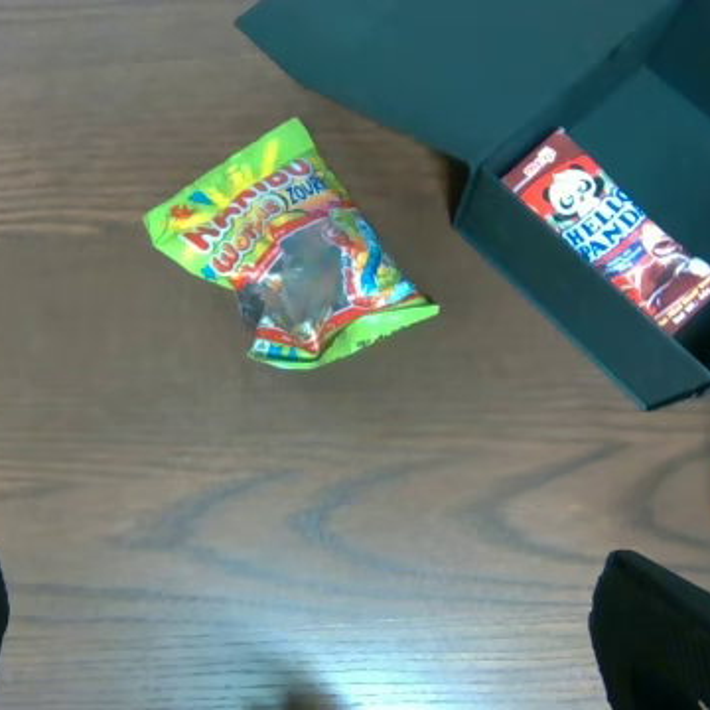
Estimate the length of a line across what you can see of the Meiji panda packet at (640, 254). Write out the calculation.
Physical span ~ 13.8 cm
Opposite edges: (531, 156), (701, 309)
Apparent span = sqrt((701 - 531)**2 + (309 - 156)**2) = 229 px
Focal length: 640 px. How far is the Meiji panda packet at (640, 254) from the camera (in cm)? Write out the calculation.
Depth = focal length * physical span / apparent span = 640 * 13.8 / 229 = 38.6 cm
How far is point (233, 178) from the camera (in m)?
0.437
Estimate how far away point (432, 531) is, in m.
0.408
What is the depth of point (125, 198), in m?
0.476
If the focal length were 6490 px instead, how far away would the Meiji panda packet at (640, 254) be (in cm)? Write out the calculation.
Depth = focal length * physical span / apparent span = 6490 * 13.8 / 229 = 391.1 cm
